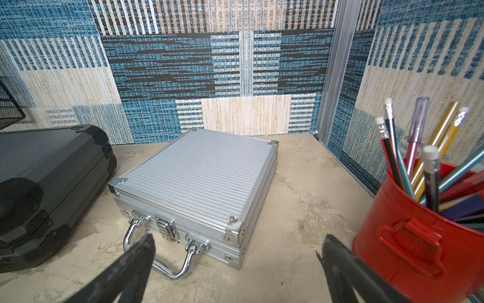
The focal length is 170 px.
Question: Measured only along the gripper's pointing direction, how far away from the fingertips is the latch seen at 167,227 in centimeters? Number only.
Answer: 9.3

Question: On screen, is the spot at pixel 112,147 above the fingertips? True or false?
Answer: true

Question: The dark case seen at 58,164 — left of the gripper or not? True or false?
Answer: true

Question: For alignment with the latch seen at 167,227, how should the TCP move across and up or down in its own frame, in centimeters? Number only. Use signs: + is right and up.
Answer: [-9.6, -9.6]

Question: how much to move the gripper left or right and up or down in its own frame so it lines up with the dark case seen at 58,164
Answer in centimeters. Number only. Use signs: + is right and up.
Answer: [-25.5, -3.5]

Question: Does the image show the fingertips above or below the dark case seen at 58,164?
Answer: below

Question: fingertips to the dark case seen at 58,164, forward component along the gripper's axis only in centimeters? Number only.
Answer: 13.9

